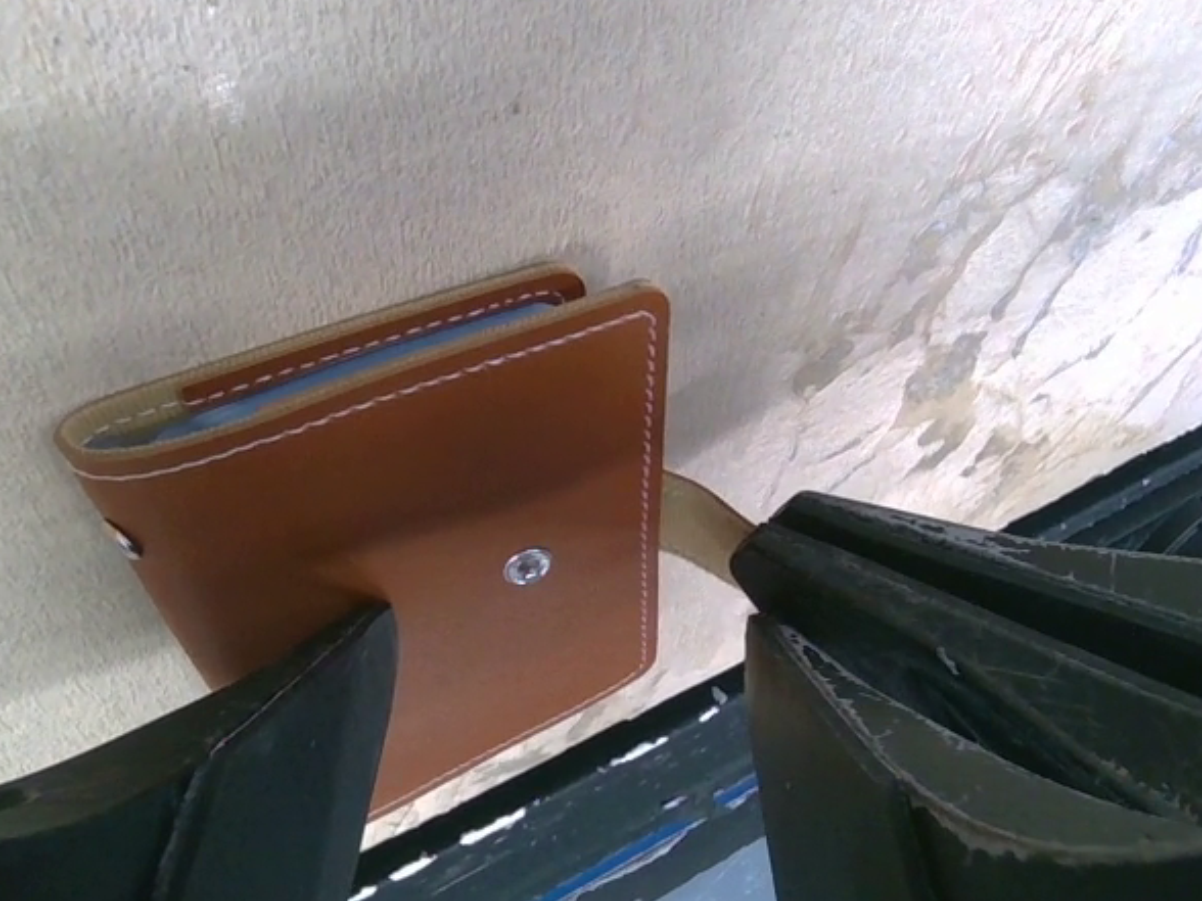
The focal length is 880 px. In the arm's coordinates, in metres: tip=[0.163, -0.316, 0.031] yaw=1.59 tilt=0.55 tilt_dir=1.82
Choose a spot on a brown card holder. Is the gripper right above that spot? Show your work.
Brown card holder: pixel (438, 487)
Going straight down, the gripper lands at: (531, 580)
Offset right in the image ≈ -0.013 m
Offset up in the image ≈ 0.028 m
Image right, in the arm's axes = (cos(yaw), sin(yaw)) = (cos(1.59), sin(1.59)) = (-0.019, 1.000)
Image up, in the arm's axes = (-sin(yaw), cos(yaw)) = (-1.000, -0.019)
Move = offset right × image right + offset up × image up = -0.013 × (-0.019, 1.000) + 0.028 × (-1.000, -0.019) = (-0.028, -0.014) m
Goal = tip + move = (0.163, -0.316) + (-0.028, -0.014) = (0.135, -0.330) m
Length of the move = √((-0.028)² + (-0.014)²) = 0.031 m
Lined up (within 0.02 m)? 0.031 ≥ 0.02, so no
